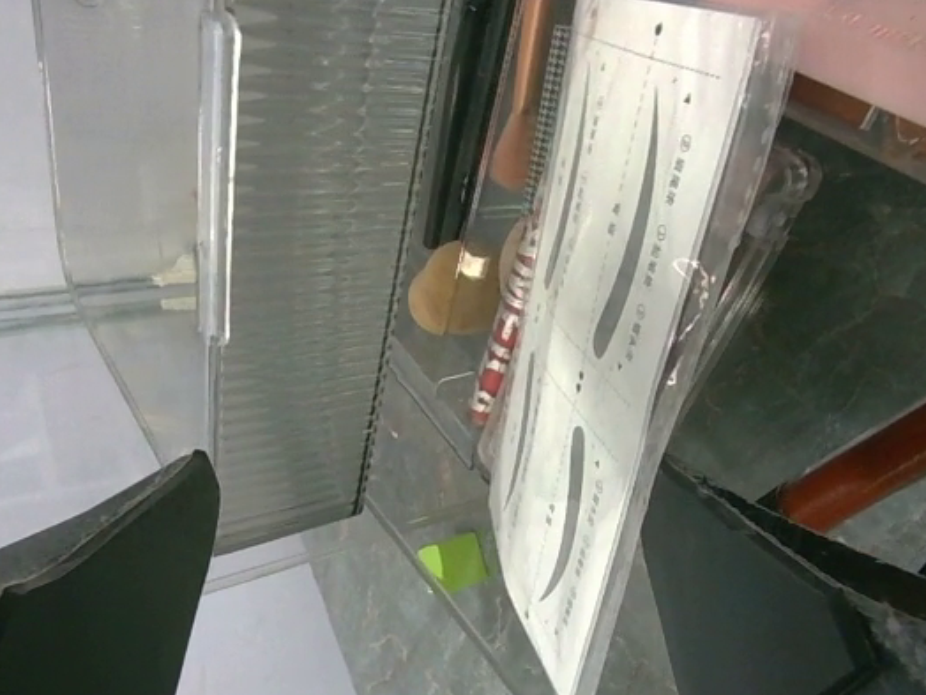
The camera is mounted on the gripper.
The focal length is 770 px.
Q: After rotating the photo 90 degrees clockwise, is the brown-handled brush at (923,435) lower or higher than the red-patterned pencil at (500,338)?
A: lower
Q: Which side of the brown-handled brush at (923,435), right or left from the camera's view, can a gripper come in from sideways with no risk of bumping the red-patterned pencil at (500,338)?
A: right
